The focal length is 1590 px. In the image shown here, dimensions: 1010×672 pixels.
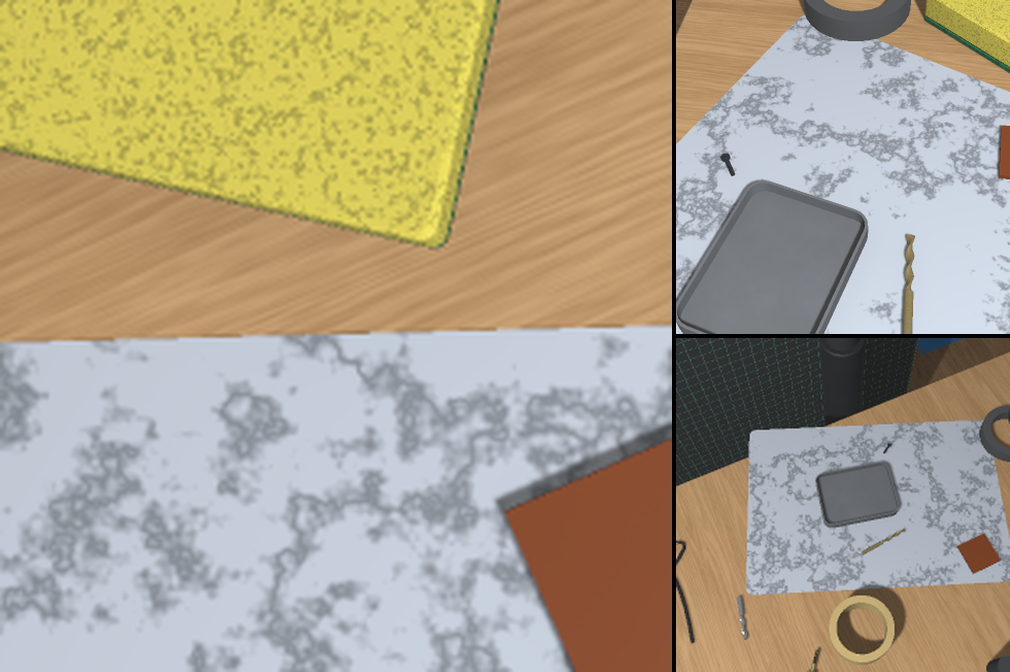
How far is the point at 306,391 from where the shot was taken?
38.6 cm

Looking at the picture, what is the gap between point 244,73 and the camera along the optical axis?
353mm

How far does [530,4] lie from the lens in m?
0.378

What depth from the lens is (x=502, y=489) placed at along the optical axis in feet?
1.242

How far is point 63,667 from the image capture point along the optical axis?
39.4 centimetres
